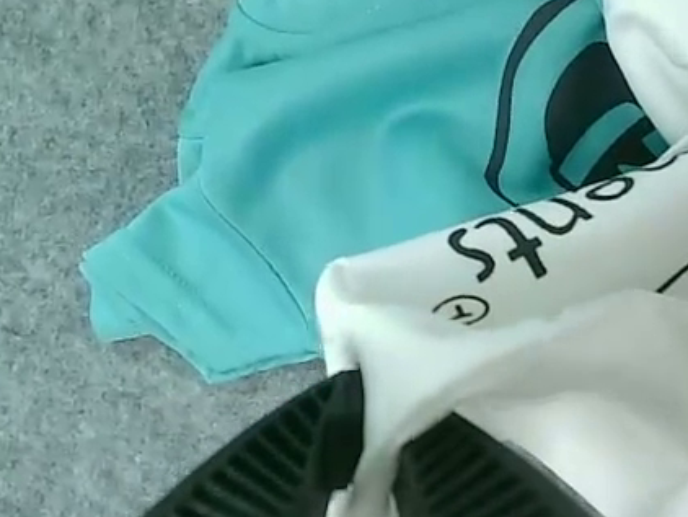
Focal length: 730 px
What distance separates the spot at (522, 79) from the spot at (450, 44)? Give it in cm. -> 2.2cm.
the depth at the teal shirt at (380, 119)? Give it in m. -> 0.214m.
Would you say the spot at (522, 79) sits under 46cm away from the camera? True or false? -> True.
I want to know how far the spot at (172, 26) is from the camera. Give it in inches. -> 11.0in.
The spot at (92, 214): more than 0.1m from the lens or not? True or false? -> True.
